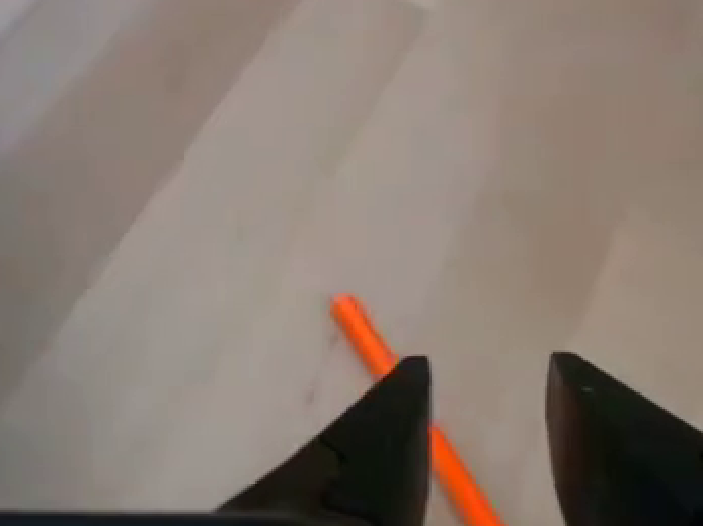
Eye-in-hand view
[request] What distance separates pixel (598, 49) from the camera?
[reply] 0.248 m
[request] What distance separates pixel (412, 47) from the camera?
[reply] 0.244 m
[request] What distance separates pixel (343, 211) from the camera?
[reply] 0.216 m
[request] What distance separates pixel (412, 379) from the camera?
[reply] 0.093 m
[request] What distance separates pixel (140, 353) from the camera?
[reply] 0.197 m
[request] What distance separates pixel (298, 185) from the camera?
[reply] 0.220 m
